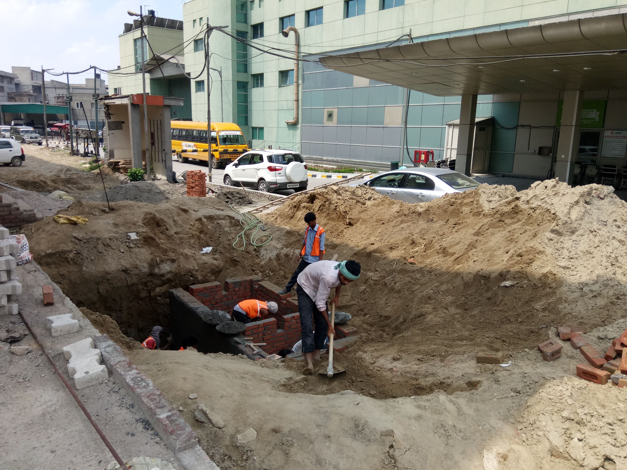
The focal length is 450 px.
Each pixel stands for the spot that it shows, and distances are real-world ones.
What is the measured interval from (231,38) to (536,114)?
22953 mm

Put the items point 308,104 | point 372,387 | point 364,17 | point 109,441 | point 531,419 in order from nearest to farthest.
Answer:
point 109,441 < point 531,419 < point 372,387 < point 364,17 < point 308,104

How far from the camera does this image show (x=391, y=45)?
24206mm

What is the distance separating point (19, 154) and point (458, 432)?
2655 centimetres

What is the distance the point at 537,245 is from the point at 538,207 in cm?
131

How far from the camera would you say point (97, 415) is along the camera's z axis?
3.44m

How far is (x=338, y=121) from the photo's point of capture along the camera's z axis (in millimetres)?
28686

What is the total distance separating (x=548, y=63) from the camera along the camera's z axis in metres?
12.7

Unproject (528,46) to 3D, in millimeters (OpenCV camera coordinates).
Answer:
(5363, -4708, 11435)

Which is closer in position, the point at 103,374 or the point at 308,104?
the point at 103,374

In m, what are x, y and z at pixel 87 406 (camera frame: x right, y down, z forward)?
(-1.78, 1.35, 3.55)

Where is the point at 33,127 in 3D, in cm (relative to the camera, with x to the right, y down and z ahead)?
(-3477, -1336, 5605)

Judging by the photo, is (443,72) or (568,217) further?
(443,72)

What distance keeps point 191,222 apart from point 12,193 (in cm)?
625

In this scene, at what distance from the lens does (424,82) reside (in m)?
17.4

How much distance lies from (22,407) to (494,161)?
888 inches

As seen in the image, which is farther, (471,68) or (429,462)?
(471,68)

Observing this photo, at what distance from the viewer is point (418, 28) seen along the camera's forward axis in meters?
23.1

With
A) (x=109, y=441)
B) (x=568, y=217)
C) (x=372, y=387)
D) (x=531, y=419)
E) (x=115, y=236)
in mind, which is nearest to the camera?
(x=109, y=441)

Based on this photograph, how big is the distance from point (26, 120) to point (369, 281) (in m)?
68.7

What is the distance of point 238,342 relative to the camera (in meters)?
7.03

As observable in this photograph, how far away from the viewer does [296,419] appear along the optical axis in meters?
3.76

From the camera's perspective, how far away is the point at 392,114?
25418 millimetres
